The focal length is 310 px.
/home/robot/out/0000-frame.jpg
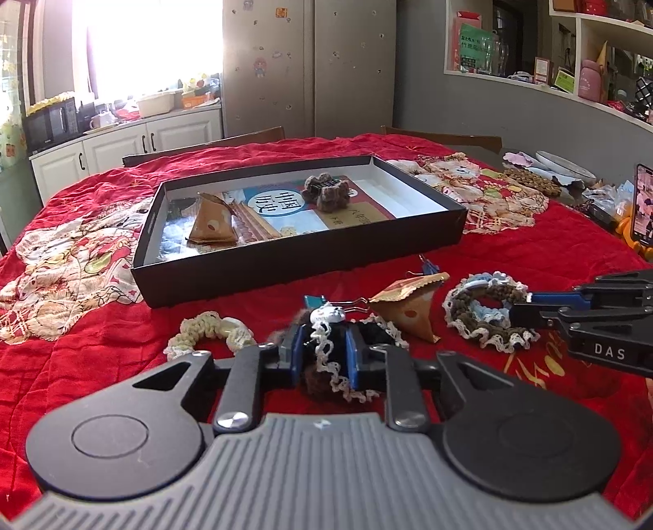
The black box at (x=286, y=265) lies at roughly twenty-five centimetres from the camera.
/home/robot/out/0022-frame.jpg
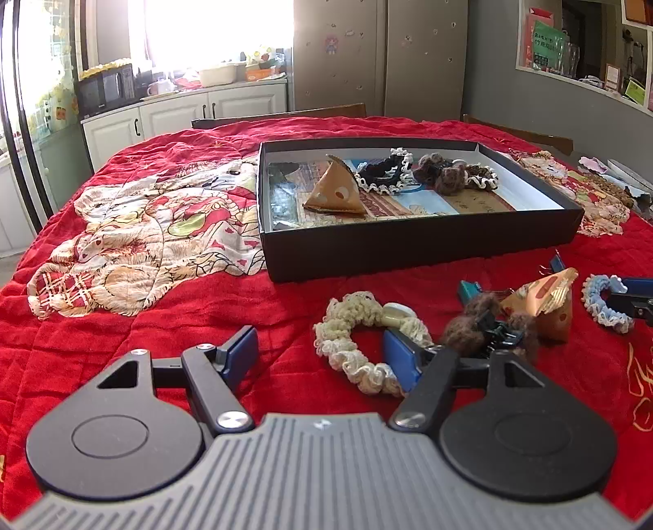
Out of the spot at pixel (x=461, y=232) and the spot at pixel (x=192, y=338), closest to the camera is the spot at pixel (x=192, y=338).
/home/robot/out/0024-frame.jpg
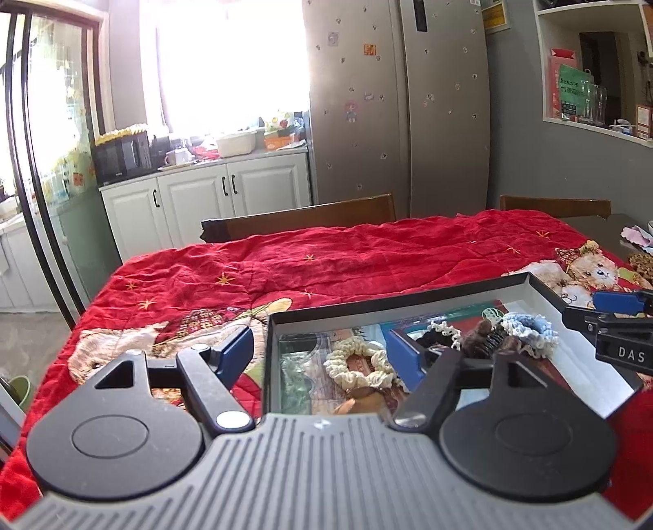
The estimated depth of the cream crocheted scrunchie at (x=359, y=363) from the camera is twenty-seven centimetres.
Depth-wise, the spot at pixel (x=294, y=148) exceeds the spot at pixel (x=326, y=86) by fifty-two centimetres.
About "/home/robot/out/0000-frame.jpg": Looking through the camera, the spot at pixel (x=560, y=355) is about seventeen centimetres away.
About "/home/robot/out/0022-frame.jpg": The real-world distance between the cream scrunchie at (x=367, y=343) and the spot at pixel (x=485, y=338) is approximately seven centimetres.
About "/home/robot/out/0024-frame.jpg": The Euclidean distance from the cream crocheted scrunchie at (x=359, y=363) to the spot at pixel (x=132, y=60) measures two hundred forty-three centimetres.
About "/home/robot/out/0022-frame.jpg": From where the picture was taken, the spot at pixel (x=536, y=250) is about twenty-four centimetres away.
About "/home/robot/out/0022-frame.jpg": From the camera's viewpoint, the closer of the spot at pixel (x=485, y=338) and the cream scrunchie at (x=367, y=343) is the spot at pixel (x=485, y=338).
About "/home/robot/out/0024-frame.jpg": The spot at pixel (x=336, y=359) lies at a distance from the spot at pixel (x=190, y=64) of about two hundred twenty-seven centimetres.
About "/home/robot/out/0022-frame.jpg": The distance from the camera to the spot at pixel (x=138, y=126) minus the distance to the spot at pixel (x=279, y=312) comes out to one hundred thirty-one centimetres.
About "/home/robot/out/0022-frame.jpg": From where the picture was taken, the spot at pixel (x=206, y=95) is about one hundred forty-nine centimetres away.
